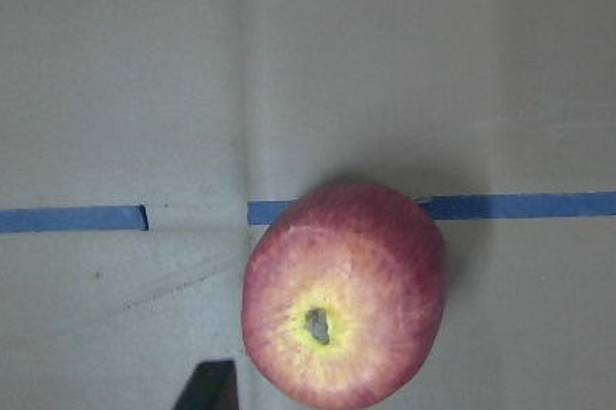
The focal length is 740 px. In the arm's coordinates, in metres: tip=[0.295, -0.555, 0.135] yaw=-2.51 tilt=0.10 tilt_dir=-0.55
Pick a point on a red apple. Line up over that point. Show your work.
Red apple: at (344, 277)
Going straight down, the gripper lands at: (448, 266)
Error right in the picture ≈ -0.035 m
Error up in the picture ≈ 0.002 m
Picture right, in the arm's axes = (cos(yaw), sin(yaw)) = (cos(-2.51), sin(-2.51)) = (-0.807, -0.590)
Picture up, in the arm's axes = (-sin(yaw), cos(yaw)) = (0.590, -0.807)
Move = error right × picture right + error up × picture up = -0.035 × (-0.807, -0.590) + 0.002 × (0.590, -0.807) = (0.029, 0.019) m
New position = tip + move = (0.295, -0.555) + (0.029, 0.019) = (0.324, -0.536) m
Length of the move = √(0.029² + 0.019²) = 0.035 m
Lined up to begin with (within 0.02 m)? 0.035 ≥ 0.02, so no
